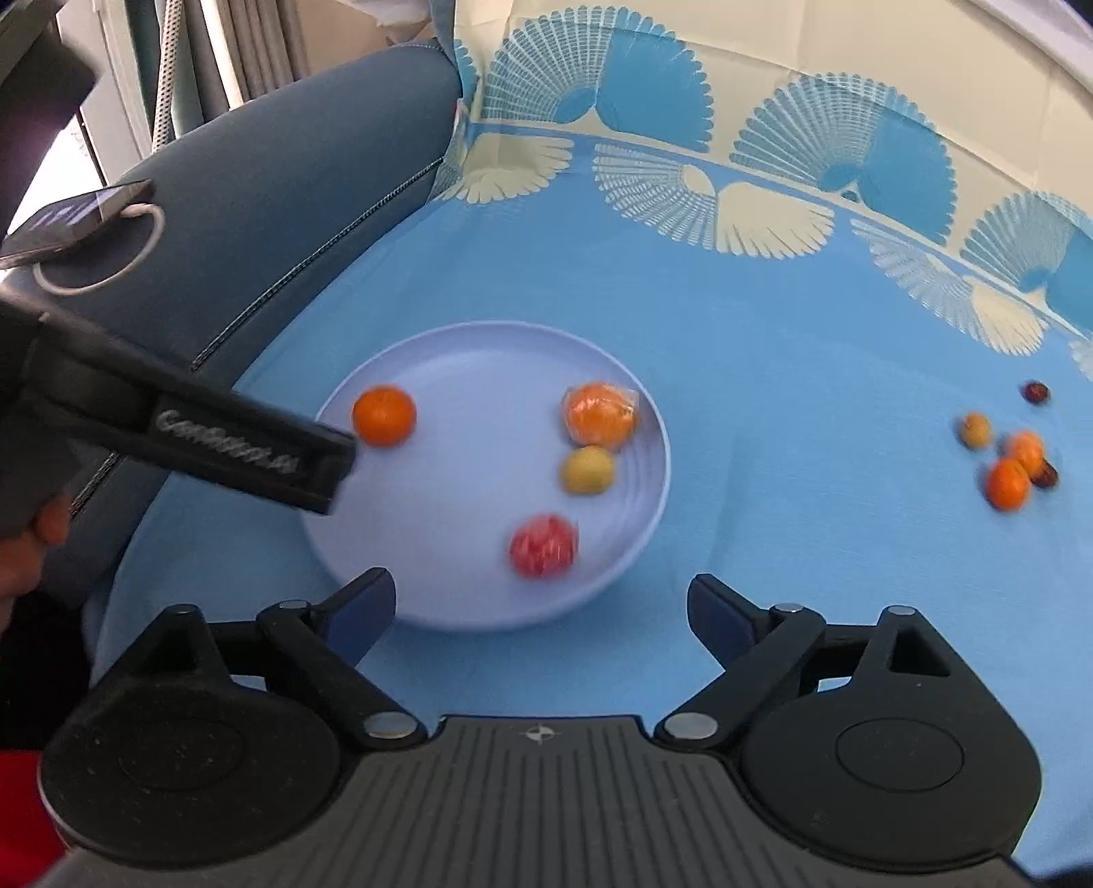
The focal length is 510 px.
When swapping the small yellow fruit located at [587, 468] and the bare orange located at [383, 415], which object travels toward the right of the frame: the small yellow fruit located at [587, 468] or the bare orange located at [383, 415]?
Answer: The bare orange.
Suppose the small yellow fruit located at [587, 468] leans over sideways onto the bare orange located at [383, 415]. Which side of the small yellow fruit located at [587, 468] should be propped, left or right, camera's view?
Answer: Left.
